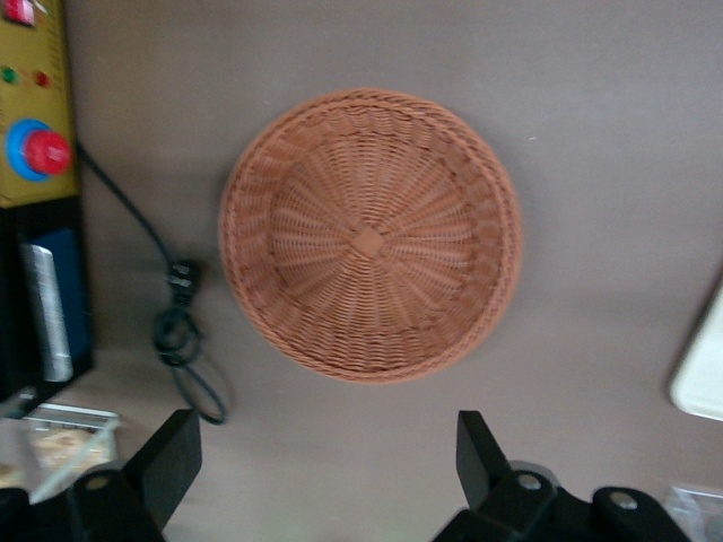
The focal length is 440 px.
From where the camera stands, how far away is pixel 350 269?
47.8cm

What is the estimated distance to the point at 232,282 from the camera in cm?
45.9

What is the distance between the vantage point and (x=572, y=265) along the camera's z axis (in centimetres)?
45.8

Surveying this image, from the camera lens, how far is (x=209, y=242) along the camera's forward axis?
503mm

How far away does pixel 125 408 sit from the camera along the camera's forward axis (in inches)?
23.46

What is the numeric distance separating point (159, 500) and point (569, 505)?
10.6 cm

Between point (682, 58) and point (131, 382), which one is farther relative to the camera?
point (131, 382)

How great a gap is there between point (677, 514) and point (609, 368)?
0.224 m

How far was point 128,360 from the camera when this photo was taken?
1.869ft

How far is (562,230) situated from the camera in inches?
17.64

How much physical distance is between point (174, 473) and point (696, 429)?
58.4 centimetres

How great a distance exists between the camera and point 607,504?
3.71 inches

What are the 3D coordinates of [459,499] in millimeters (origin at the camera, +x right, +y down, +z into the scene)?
(125, 293, 574)

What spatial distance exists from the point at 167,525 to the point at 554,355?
2.003 ft

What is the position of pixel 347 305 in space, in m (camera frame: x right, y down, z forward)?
(-0.019, 0.032, 0.492)

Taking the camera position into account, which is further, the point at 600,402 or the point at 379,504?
the point at 379,504
